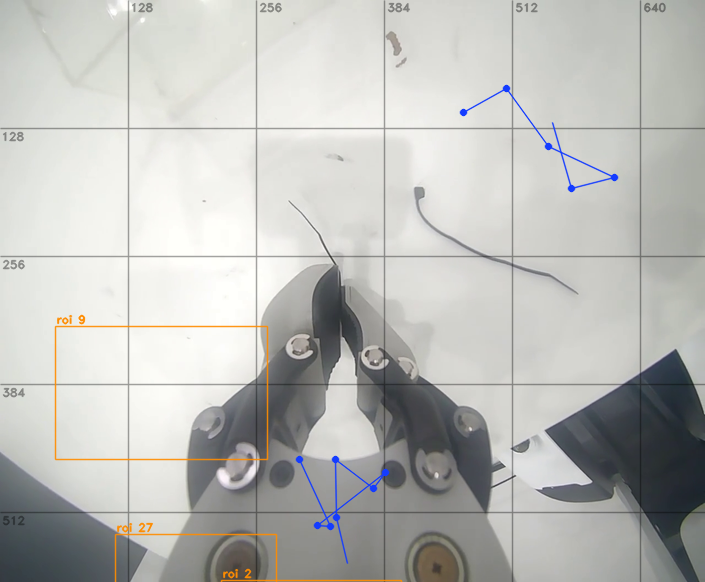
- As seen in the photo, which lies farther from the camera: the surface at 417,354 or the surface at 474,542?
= surface at 417,354
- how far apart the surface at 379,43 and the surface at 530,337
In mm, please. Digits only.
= 151
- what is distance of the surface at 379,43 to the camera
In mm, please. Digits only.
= 96
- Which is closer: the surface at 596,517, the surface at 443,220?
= surface at 443,220
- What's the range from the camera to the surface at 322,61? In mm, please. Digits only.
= 99
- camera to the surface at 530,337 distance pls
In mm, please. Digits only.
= 136
